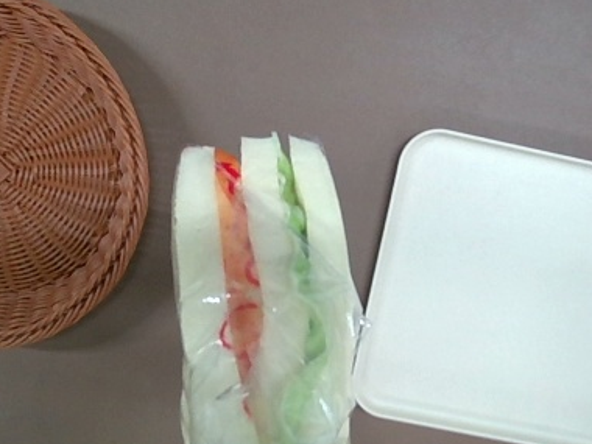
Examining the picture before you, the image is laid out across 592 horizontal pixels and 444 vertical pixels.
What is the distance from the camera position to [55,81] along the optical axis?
52.6cm

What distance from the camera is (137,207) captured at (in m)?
0.494

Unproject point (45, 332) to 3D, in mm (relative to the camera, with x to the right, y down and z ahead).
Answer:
(-204, 91, 511)

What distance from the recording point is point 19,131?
0.534 metres

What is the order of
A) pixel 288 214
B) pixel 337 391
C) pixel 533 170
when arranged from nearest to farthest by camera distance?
1. pixel 337 391
2. pixel 288 214
3. pixel 533 170

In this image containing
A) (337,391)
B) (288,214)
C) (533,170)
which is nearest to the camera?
(337,391)

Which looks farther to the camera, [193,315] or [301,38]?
[301,38]

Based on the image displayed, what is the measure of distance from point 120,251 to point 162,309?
0.084 meters

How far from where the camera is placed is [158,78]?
53.2 centimetres

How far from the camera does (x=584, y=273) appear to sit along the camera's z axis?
20.25 inches

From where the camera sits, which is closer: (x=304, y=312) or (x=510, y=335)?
(x=304, y=312)

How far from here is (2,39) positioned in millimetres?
528

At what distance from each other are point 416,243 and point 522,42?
191 mm

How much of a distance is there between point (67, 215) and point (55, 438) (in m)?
0.220

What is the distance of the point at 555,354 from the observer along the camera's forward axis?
52.6cm

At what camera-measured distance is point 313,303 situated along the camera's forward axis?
0.173 m

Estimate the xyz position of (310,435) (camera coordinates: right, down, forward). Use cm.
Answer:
(0.4, 5.4, 15.0)

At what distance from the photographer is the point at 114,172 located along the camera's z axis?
20.85 inches

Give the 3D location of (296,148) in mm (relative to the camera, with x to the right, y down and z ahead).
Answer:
(1, -24, 205)

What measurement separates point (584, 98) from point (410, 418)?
323 mm

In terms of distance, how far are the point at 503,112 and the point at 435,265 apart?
14.4cm

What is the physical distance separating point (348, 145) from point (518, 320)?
21.8 cm
